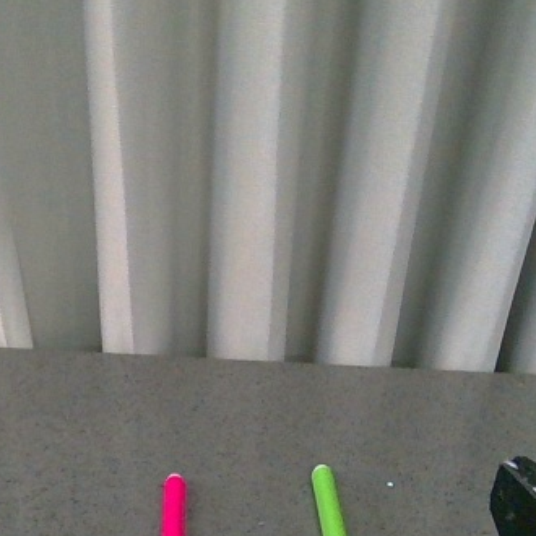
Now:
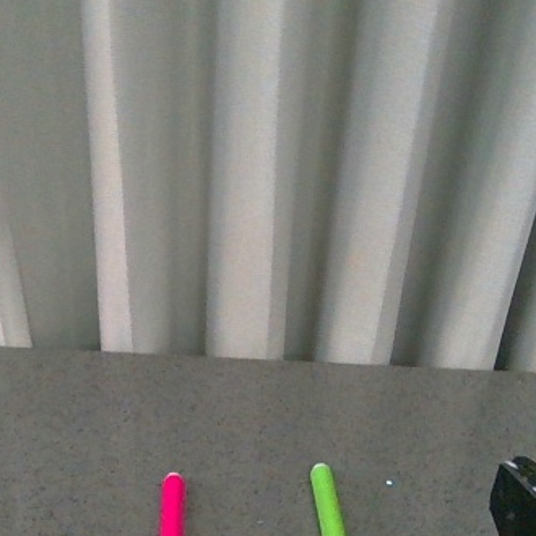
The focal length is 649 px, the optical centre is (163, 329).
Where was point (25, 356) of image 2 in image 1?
[26, 357]
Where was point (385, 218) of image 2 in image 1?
[386, 220]
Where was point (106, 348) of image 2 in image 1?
[107, 349]
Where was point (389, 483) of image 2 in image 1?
[390, 484]
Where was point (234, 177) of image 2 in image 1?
[236, 179]
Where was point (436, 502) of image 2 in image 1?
[436, 504]
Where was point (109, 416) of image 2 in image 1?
[110, 417]
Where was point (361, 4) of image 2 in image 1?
[363, 6]
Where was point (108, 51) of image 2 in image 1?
[110, 53]
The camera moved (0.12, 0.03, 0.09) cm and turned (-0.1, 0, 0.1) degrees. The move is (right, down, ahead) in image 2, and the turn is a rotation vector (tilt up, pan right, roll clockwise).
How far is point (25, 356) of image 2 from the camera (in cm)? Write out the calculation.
Same point in image 1: (26, 357)
Lens distortion: small
Without the rotation = (26, 357) rotated by (0.1, 0, -0.1) degrees = (26, 356)
Disparity in x = 26 − 25 = 1 px, too small to triangulate
Depth by eye ≈ 65.1 cm
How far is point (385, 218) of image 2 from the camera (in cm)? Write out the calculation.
Same point in image 1: (386, 220)
Lens distortion: small
Without the rotation = (386, 220) rotated by (0.1, 0, -0.1) degrees = (386, 218)
Disparity in x = 386 − 385 = 1 px, too small to triangulate
Depth by eye ≈ 55.5 cm
